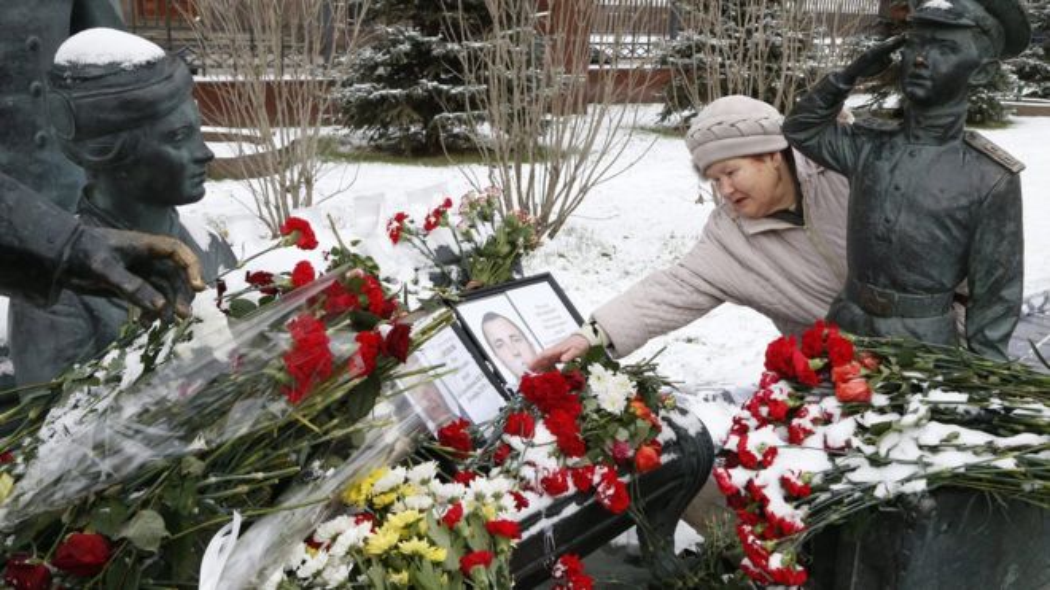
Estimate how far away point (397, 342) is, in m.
1.676
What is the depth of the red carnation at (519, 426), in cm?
232.8
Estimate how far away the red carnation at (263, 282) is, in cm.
206.8
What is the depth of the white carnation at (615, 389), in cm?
238.3
